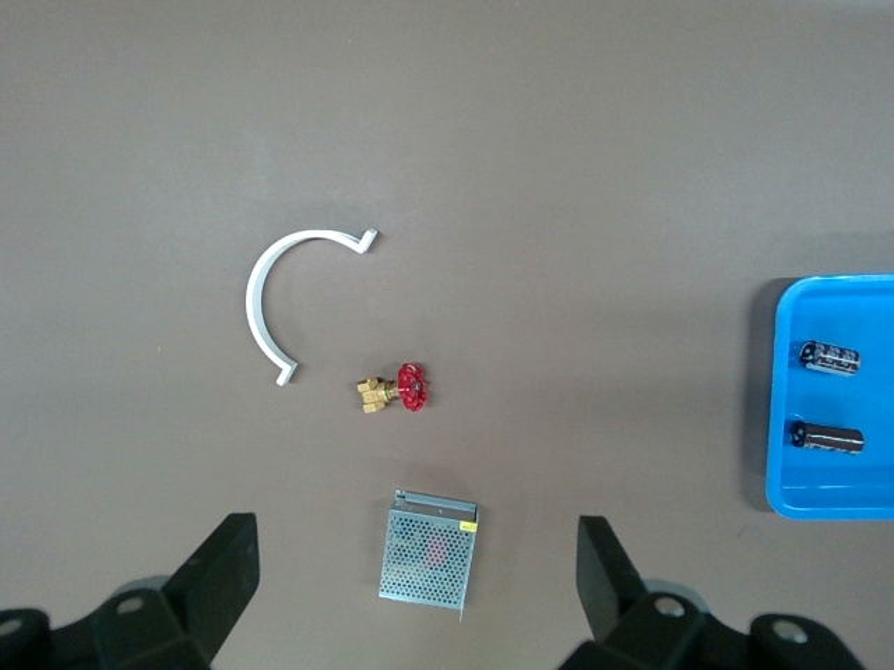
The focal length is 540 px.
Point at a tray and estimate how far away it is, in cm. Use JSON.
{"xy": [837, 497], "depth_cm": 59.4}
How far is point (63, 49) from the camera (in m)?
0.579
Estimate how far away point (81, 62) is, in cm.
58.0
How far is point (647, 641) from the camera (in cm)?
9.4
